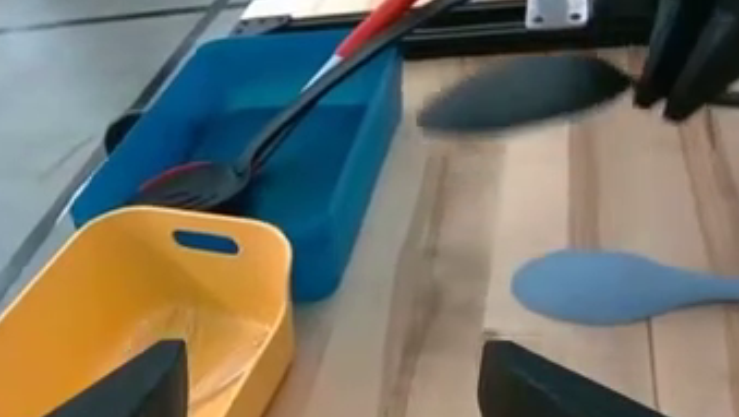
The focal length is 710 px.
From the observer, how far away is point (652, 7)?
2.031ft

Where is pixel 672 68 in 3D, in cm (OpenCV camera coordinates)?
(15.0, -7.0, 38.2)

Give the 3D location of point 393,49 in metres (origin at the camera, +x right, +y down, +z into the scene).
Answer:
(0.017, -0.126, 0.576)

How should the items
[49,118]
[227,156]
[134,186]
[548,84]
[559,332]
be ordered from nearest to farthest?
[548,84], [559,332], [134,186], [227,156], [49,118]

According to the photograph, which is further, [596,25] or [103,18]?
[103,18]

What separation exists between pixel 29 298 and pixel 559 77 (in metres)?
0.30

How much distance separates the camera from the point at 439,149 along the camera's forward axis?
56.1 centimetres

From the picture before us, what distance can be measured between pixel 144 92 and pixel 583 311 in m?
2.47

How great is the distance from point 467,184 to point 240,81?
24.6cm

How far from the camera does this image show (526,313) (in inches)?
16.52

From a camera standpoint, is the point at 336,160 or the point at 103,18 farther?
the point at 103,18

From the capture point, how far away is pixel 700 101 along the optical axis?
1.222ft

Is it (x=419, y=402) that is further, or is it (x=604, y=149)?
(x=604, y=149)

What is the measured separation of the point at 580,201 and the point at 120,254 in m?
0.30

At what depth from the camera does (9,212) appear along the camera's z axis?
215.8 cm

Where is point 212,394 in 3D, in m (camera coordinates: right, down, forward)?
(-0.091, 0.108, 0.397)

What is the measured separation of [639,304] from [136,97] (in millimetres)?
2473

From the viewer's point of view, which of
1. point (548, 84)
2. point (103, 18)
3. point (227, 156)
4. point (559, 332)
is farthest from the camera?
point (103, 18)

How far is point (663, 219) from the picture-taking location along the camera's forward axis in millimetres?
464

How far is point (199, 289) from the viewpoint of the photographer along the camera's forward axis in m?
0.44

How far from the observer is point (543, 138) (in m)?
0.55

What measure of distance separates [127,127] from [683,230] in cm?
43.2

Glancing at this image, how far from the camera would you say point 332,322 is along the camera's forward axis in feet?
1.43
